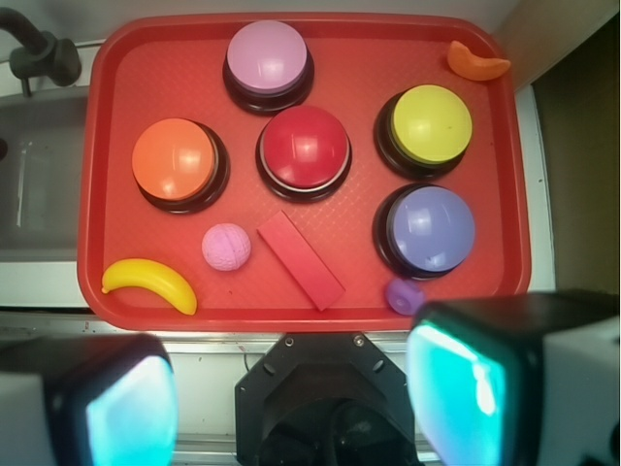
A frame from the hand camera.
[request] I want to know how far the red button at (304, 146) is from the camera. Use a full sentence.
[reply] The depth of the red button at (304, 146) is 259 millimeters.
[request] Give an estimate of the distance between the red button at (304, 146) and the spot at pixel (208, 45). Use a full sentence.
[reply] As the crow flies, the red button at (304, 146) to the spot at pixel (208, 45) is 157 millimeters.
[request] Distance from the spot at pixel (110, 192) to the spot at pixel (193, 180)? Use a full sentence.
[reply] The Euclidean distance from the spot at pixel (193, 180) to the spot at pixel (110, 192) measures 96 millimeters.
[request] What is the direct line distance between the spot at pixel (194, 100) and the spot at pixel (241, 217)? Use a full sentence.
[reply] The distance separating the spot at pixel (194, 100) and the spot at pixel (241, 217) is roughly 123 millimeters.
